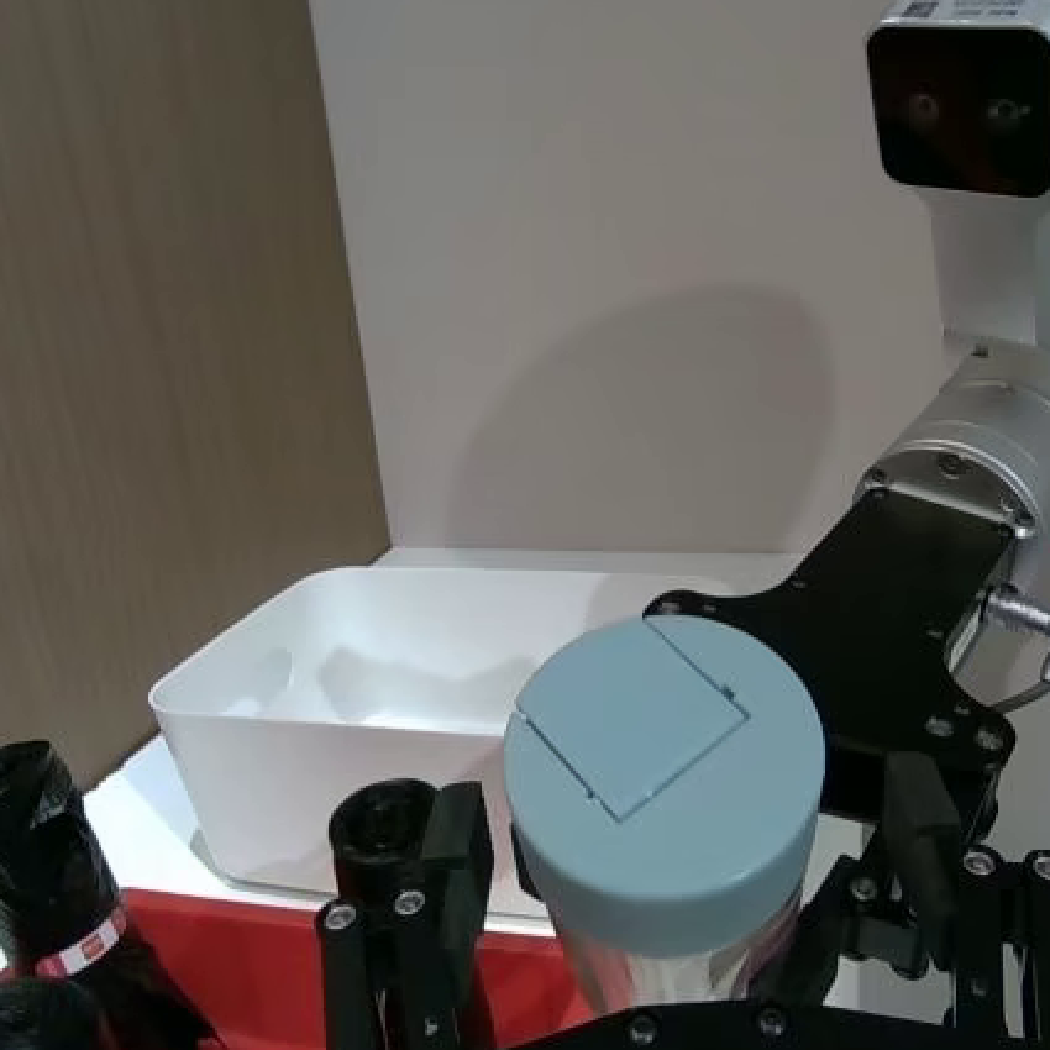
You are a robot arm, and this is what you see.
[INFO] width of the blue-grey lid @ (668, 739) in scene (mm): 49
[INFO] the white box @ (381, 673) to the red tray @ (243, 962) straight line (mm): 277
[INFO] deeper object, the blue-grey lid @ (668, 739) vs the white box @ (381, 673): white box
